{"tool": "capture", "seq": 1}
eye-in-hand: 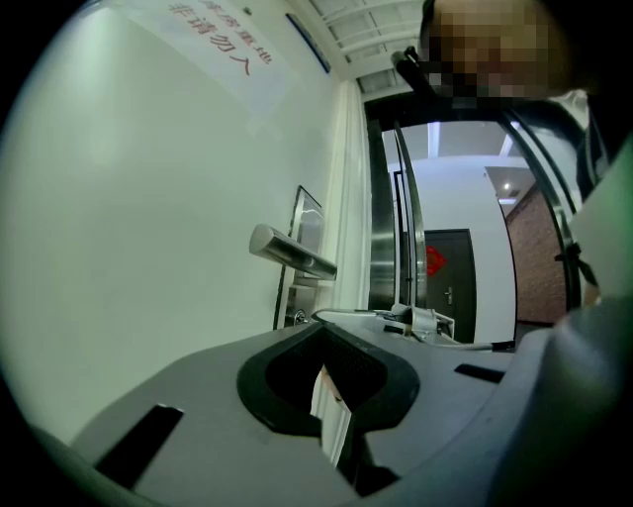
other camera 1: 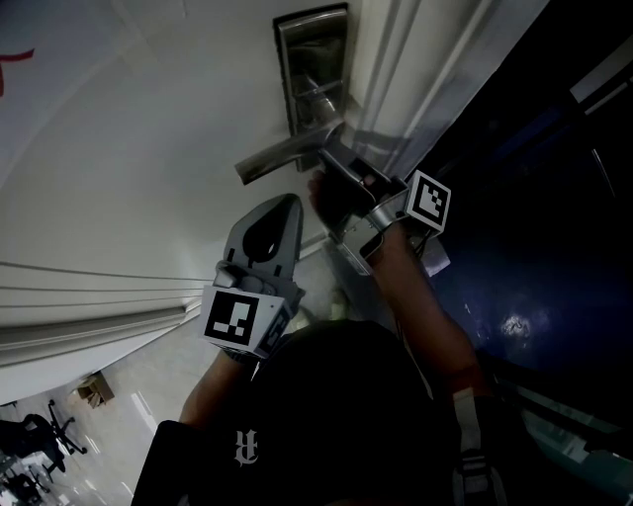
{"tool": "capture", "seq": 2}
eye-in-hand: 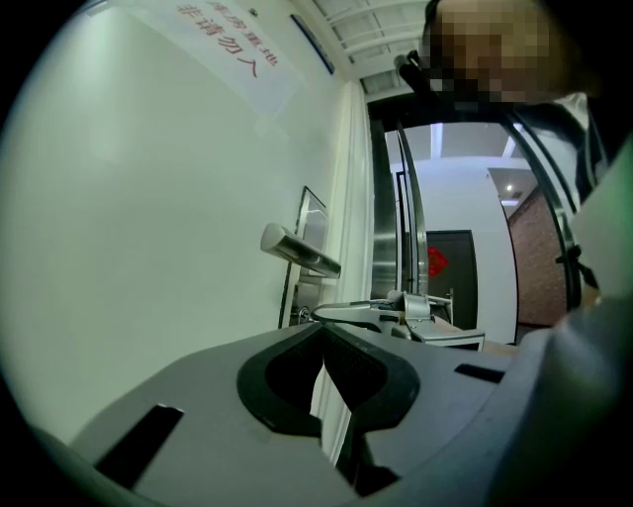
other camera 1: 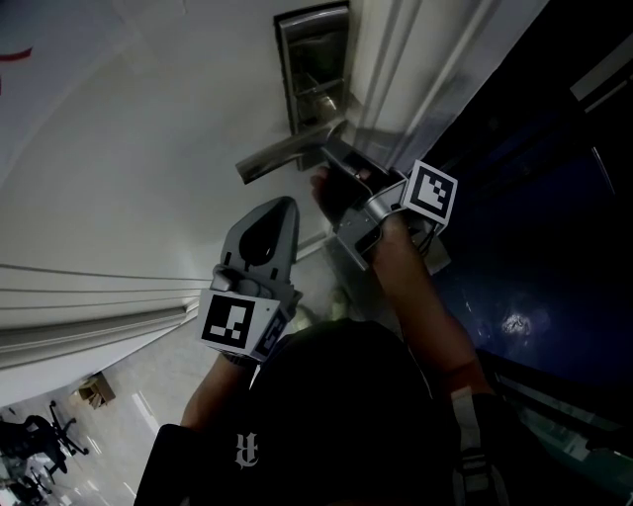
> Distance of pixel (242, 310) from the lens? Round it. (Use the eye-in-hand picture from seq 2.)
14 cm
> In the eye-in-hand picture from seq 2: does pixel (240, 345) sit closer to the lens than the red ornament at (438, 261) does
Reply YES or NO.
YES
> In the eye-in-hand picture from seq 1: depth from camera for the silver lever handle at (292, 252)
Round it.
11 cm
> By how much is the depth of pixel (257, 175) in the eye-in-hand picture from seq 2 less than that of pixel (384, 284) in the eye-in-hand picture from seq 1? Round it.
41 cm
